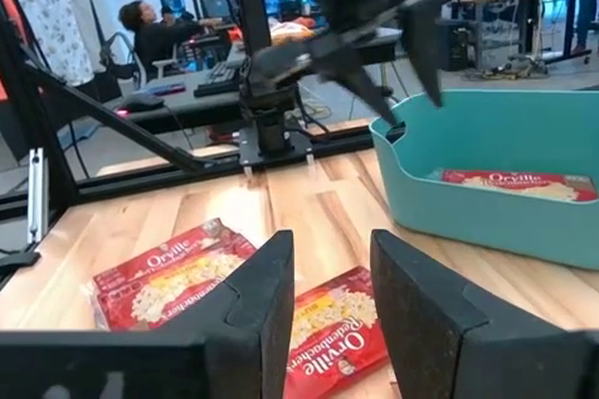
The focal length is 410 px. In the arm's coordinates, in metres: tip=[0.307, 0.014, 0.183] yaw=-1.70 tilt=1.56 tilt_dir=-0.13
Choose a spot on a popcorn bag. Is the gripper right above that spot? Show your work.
Popcorn bag: pixel (339, 349)
Spot straight below the gripper: below the image
Gap right in the image ~ -0.006 m
Gap up in the image ~ 0.147 m
Image right, in the arm's axes = (cos(yaw), sin(yaw)) = (cos(-1.70), sin(-1.70)) = (-0.129, -0.992)
Image up, in the arm's axes = (-sin(yaw), cos(yaw)) = (0.992, -0.129)
Move = gap right * image right + gap up * image up = -0.006 * (-0.129, -0.992) + 0.147 * (0.992, -0.129) = (0.147, -0.013) m
Goal = tip + move = (0.307, 0.014) + (0.147, -0.013) = (0.454, 0.001) m
Distance to move = sqrt(0.147**2 + (-0.013)**2) = 0.148 m
Lined up (within 0.02 m)? 0.148 >= 0.02, so no
